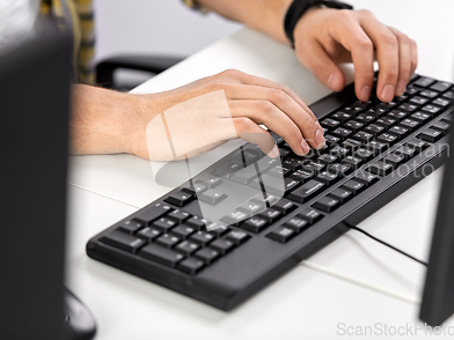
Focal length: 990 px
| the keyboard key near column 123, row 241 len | 34 mm |
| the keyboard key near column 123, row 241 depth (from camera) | 774 mm |
